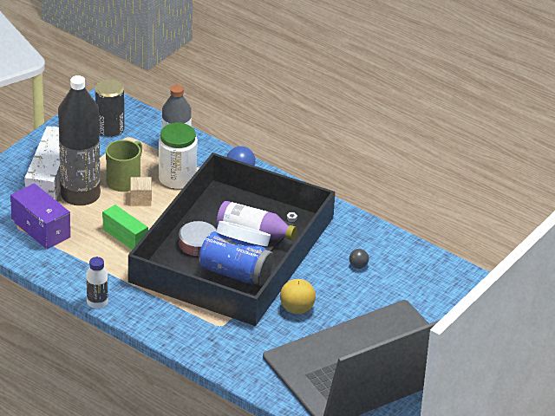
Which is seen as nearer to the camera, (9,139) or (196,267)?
(196,267)

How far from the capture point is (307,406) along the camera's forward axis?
4254 millimetres

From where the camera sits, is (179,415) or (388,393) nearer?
(388,393)

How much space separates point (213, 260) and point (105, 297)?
0.797ft

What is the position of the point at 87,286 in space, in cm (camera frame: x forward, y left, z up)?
(445.1, 39.6, -16.3)

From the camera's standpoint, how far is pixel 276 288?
450.0 cm

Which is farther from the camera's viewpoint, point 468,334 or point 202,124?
point 202,124

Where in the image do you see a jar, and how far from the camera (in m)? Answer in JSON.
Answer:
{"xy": [236, 258], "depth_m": 4.501}

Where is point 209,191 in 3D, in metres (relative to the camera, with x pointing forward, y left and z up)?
(4.786, 0.152, 0.038)

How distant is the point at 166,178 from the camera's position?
477.7 centimetres

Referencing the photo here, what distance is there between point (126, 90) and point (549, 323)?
92.47 inches

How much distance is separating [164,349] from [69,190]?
516 mm

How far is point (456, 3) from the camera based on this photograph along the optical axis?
22.161ft

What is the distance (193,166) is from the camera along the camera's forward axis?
4.77 m

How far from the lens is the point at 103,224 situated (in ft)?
15.29

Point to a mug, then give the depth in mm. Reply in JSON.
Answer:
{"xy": [122, 164], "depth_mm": 4727}

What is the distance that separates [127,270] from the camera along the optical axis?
4.52 metres

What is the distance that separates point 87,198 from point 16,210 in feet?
0.55

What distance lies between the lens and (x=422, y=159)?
6.12 meters
